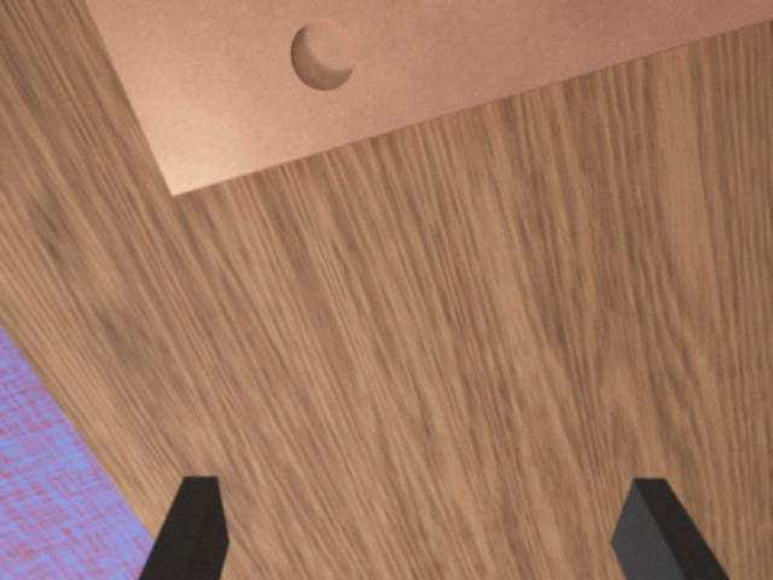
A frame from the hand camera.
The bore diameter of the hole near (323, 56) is 1.6 cm.
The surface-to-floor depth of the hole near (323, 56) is 0.3 cm.
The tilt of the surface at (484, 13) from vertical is 90°.
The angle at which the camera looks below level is 67°.
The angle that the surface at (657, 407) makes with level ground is 0°.
